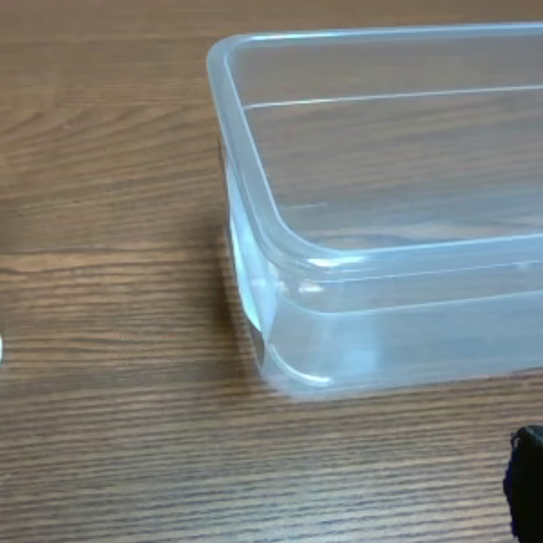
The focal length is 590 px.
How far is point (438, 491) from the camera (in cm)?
22.1
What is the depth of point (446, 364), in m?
0.24
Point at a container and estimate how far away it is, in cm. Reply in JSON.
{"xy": [502, 219], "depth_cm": 32.4}
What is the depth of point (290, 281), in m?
0.18
